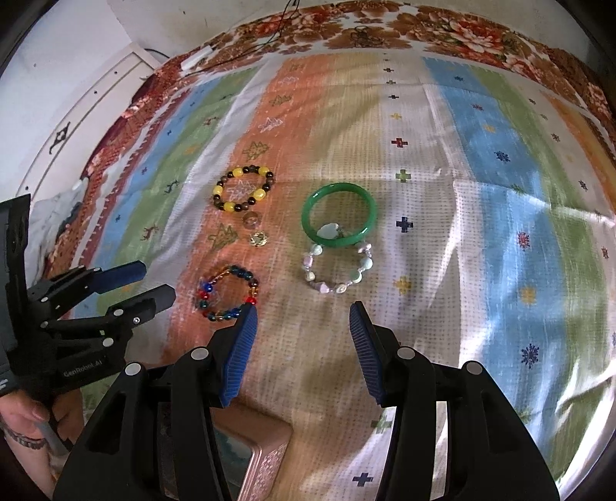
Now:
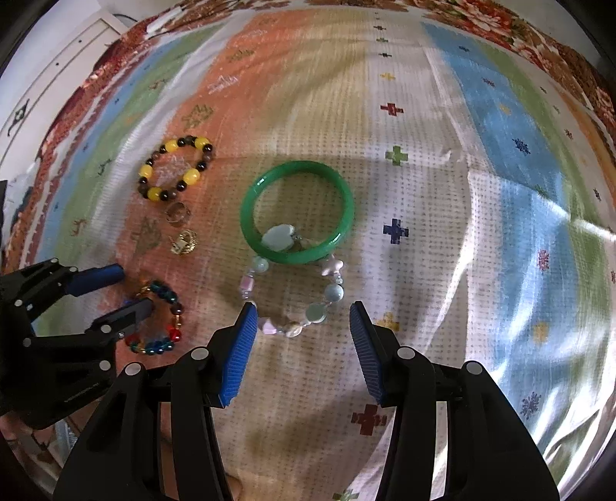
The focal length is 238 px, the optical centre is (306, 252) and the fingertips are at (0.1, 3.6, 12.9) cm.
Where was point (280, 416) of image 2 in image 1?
[330, 355]
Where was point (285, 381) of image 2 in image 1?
[334, 327]
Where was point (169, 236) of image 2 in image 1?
[245, 235]
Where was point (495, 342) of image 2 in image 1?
[486, 298]
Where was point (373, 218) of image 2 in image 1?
[389, 217]
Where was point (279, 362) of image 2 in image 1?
[330, 313]
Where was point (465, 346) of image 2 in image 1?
[460, 297]
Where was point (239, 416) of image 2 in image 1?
[298, 359]
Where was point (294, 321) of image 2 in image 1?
[341, 282]
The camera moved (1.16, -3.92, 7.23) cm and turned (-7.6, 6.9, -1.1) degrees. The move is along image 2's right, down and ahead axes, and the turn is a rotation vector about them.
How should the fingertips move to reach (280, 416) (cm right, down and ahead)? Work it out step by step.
In image 1: (330, 355)
Lens distortion: too large to triangulate
Depth by eye ≈ 11.7 cm
Right of the camera ≈ -1.6 cm
Down from the camera ≈ 9.8 cm
From the fingertips = (right, down, depth) − fingertips = (-1.6, 9.8, 11.7) − (0.1, 3.6, 12.9) = (-1.7, 6.2, -1.2) cm
Would closing now pinch that exact spot? no
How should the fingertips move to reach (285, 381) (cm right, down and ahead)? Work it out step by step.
In image 1: (334, 327)
Lens distortion: too large to triangulate
Depth by eye ≈ 12.3 cm
Right of the camera ≈ -1.2 cm
Down from the camera ≈ 7.5 cm
From the fingertips = (right, down, depth) − fingertips = (-1.2, 7.5, 12.3) − (0.1, 3.6, 12.9) = (-1.3, 3.9, -0.6) cm
Would closing now pinch that exact spot? no
